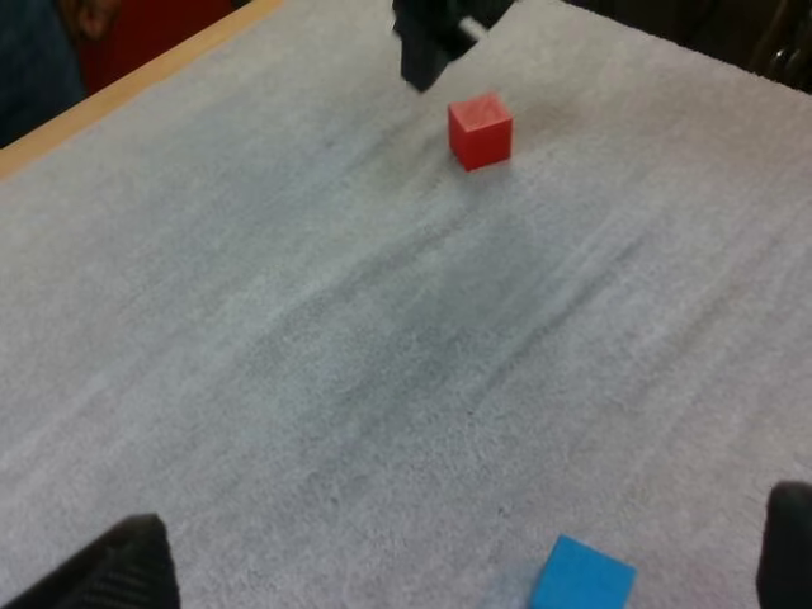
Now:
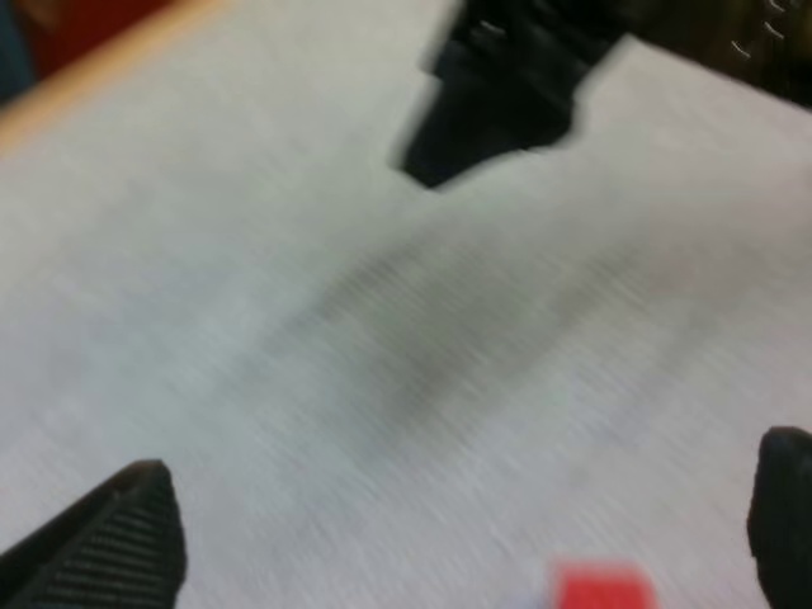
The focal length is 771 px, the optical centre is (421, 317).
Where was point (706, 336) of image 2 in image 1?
[705, 271]
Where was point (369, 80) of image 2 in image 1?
[378, 27]
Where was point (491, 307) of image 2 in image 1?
[493, 246]
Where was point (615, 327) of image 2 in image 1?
[616, 264]
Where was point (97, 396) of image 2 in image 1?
[114, 331]
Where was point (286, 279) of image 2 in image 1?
[293, 221]
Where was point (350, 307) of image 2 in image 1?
[356, 247]
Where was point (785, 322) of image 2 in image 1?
[786, 257]
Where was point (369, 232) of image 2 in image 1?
[375, 175]
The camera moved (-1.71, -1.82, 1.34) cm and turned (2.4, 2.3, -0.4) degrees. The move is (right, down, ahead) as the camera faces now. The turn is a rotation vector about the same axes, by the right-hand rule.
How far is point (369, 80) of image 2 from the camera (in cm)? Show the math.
Match in image 1: (378, 27)
Lens distortion: small
Without the rotation = (378, 27) rotated by (-2.4, -2.3, 0.4) degrees = (350, 62)
Parallax in x = 350 - 369 = -19 px
Pixels from centre = 350 - 421 = -71 px
Depth = (focal length * move right - pixels from centre * move ahead) / parallax = (771 * (-1.71) - (-71) * 1.34) / (-19) = (-1318.41 - (-95.14)) / (-19) = -1223.27 / (-19) = 64.4 cm
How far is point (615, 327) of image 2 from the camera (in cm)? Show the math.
Match in image 1: (616, 264)
Lens distortion: small
Without the rotation = (616, 264) rotated by (-2.4, -2.3, 0.4) degrees = (583, 298)
Parallax in x = 583 - 615 = -32 px
Pixels from centre = 583 - 421 = 162 px
Depth = (focal length * move right - pixels from centre * move ahead) / parallax = (771 * (-1.71) - 162 * 1.34) / (-32) = (-1318.41 - 217.08) / (-32) = -1535.49 / (-32) = 48.0 cm
